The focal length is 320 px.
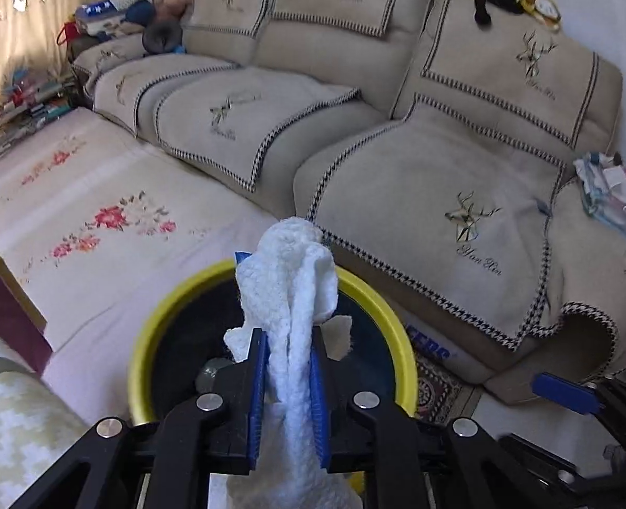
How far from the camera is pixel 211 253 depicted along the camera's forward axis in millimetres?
907

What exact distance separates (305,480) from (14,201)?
5.473 feet

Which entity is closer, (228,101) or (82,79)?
(228,101)

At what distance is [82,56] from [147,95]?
84.5 centimetres

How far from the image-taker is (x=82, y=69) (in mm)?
1316

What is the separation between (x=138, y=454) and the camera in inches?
2.19

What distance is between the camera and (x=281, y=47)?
1226 millimetres

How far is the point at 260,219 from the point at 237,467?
97.6 centimetres

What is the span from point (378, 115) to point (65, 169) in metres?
1.397

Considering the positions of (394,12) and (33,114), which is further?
(33,114)

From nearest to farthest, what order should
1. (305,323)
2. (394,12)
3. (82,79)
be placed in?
(305,323) → (394,12) → (82,79)

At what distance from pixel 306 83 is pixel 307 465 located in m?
1.228

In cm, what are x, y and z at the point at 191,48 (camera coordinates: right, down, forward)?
(-66.5, -119.7, 149.2)

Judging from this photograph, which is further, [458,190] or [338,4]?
[338,4]

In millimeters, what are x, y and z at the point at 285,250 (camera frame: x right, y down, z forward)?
(-10, -2, 121)

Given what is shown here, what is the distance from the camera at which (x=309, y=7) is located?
108.5 cm

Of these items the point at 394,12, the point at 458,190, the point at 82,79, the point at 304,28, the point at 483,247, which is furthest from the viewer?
the point at 82,79

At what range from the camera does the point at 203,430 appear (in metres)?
0.064

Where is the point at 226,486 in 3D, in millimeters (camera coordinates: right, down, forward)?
(-29, 83, 91)

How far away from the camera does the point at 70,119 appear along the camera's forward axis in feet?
4.972

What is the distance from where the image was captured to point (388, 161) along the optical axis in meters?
0.779

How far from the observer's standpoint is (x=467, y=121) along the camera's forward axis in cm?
92.9

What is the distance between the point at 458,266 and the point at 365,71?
2.766ft
